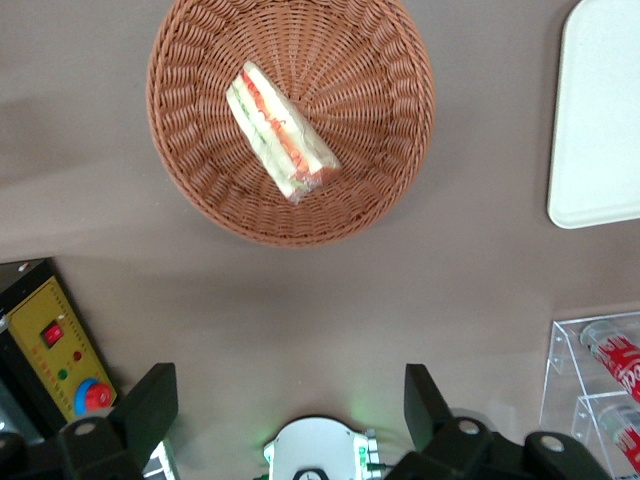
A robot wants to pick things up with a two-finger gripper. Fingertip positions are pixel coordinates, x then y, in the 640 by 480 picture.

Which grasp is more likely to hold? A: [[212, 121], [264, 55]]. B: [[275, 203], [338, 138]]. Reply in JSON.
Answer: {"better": "B", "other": "slips"}

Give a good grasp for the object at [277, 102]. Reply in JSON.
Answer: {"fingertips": [[257, 175], [322, 134]]}

